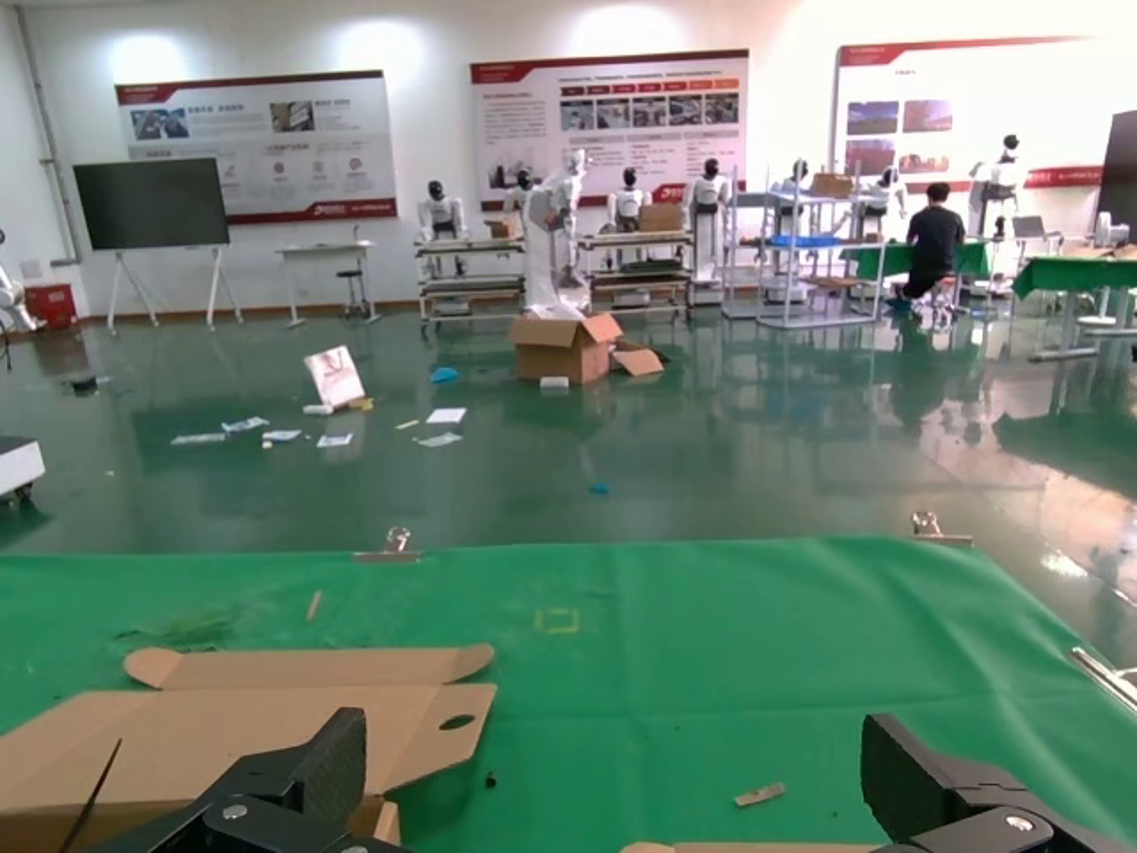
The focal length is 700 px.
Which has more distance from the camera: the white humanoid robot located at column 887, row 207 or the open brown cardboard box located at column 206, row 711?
the white humanoid robot
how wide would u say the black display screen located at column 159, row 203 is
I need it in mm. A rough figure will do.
approx. 771 mm
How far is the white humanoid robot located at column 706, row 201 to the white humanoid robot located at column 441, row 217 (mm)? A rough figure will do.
approx. 2694 mm
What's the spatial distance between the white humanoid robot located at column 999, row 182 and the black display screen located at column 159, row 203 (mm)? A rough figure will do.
approx. 8036 mm
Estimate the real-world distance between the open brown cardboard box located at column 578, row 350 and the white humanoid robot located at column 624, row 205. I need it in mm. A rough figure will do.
approx. 3164 mm
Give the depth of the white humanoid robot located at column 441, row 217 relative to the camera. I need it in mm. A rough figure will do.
approx. 7138 mm
